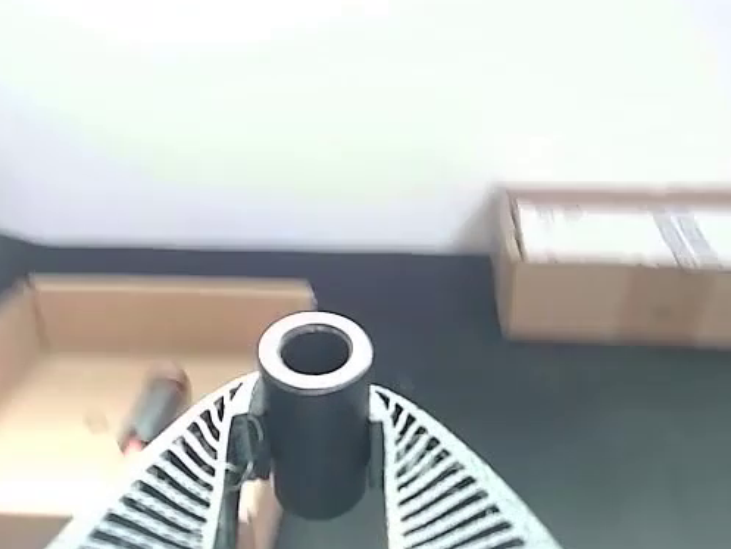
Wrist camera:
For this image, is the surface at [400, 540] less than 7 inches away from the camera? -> Yes.
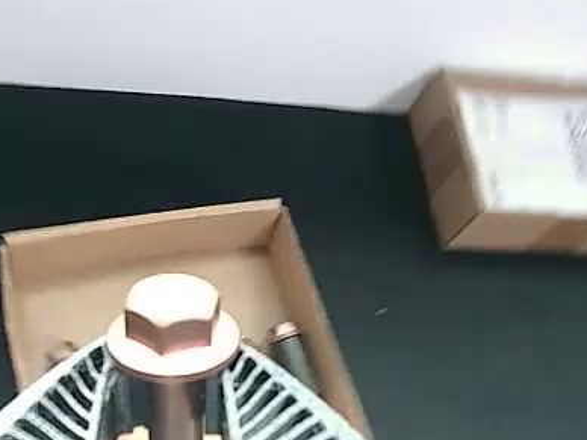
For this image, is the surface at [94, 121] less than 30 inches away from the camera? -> Yes.
